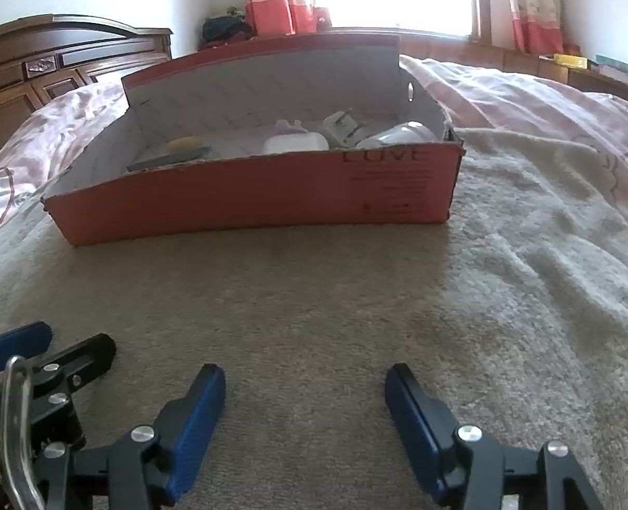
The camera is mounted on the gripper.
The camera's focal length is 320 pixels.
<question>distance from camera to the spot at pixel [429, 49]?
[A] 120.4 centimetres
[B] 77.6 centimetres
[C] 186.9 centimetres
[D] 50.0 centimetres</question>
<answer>[C]</answer>
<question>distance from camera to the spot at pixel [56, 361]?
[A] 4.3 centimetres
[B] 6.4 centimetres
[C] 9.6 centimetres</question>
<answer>[C]</answer>
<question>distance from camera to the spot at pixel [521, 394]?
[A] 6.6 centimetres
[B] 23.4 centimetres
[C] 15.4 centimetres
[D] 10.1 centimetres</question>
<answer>[D]</answer>
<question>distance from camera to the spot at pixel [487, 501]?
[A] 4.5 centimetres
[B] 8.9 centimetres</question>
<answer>[A]</answer>
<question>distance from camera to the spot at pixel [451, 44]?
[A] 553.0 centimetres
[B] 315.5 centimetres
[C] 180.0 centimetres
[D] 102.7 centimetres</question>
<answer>[C]</answer>
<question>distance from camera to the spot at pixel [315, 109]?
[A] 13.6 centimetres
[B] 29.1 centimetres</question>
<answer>[B]</answer>
